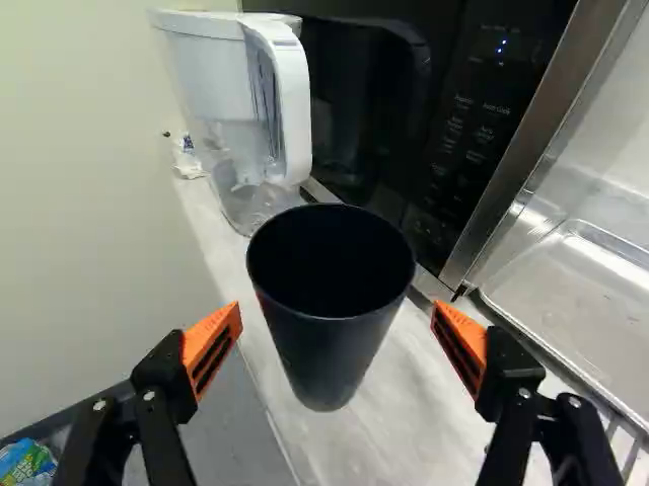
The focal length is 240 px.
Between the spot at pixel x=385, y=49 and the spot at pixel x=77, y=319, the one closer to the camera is the spot at pixel x=385, y=49.
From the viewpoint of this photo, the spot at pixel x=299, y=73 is nineteen centimetres away.
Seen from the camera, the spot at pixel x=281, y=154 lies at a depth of twenty-four centimetres.
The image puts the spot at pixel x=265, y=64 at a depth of twenty centimetres.
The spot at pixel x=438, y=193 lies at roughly twenty-one centimetres from the camera.
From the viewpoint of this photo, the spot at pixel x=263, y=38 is eighteen centimetres away.
